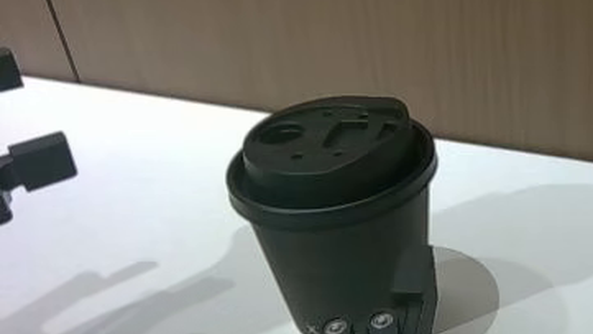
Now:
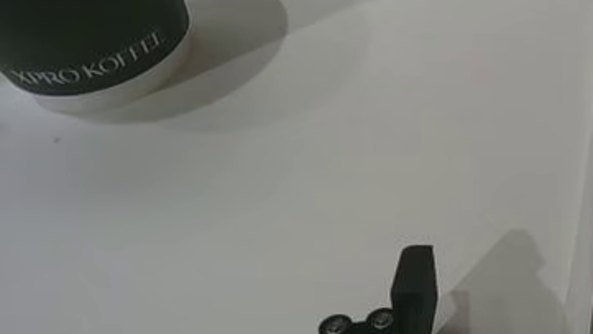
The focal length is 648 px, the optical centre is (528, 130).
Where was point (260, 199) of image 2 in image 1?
out of view
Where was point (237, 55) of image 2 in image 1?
[458, 323]
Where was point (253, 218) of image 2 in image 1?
out of view
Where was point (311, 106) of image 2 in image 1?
out of view
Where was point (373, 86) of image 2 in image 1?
out of view
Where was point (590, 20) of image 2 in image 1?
out of view
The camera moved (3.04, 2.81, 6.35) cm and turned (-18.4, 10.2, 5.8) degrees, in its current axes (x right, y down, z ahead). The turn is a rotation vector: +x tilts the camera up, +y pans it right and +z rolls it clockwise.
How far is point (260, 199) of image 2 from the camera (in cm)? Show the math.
In image 1: out of view, so can't triangulate
Depth ≈ 21.5 cm
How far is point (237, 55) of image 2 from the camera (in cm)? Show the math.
In image 1: (458, 323)
Lens distortion: small
Corrected for the turn = (458, 323) rotated by (18.4, -10.2, -5.8) degrees = (352, 124)
Shift in x = 352 - 237 = 115 px
Pixels from centre = 352 - 528 = -176 px
Depth = (focal length × move right - pixels from centre × move ahead) / shift = (648 × 3.04 - (-176) × 6.35) / 115 = (1969.92 - (-1117.6)) / 115 = 3087.52 / 115 = 26.8 cm
